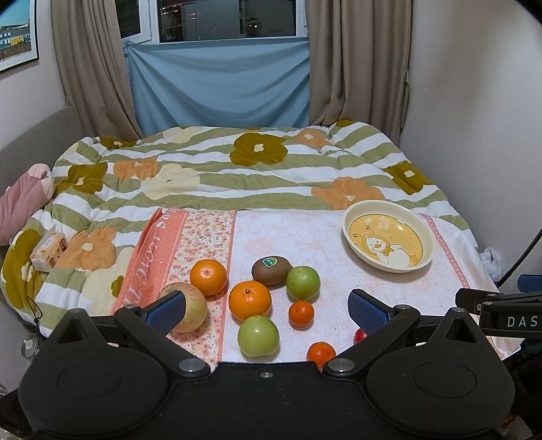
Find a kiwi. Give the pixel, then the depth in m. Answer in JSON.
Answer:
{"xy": [272, 270], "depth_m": 0.387}

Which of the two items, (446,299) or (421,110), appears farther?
(421,110)

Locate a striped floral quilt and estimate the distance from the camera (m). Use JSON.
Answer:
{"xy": [236, 169], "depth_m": 1.020}

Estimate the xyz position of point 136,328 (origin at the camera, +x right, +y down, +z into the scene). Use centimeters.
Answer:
(-4.7, 3.3, 7.7)

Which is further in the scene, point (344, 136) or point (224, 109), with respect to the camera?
point (224, 109)

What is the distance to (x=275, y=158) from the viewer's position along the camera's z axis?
1033mm

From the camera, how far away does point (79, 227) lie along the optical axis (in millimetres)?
773

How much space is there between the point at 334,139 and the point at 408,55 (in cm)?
78.3

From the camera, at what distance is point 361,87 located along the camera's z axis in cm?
118.1

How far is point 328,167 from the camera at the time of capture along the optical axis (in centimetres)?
98.9

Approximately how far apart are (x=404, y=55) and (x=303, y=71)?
0.663 meters

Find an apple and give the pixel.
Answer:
[189,310]

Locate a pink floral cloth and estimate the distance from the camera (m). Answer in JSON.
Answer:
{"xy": [305, 237], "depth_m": 0.488}

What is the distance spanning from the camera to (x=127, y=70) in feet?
3.894

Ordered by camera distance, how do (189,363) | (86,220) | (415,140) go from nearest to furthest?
(189,363)
(86,220)
(415,140)

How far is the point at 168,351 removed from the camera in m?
0.067

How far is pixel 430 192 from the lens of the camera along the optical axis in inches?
33.67

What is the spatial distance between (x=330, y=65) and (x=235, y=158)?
761 mm

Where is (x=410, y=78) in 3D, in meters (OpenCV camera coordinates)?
(0.886, -0.969, 1.154)

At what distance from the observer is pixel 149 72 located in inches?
48.73

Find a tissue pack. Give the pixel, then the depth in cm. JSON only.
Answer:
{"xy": [49, 250], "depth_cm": 59.5}

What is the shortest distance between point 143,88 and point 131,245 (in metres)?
1.192
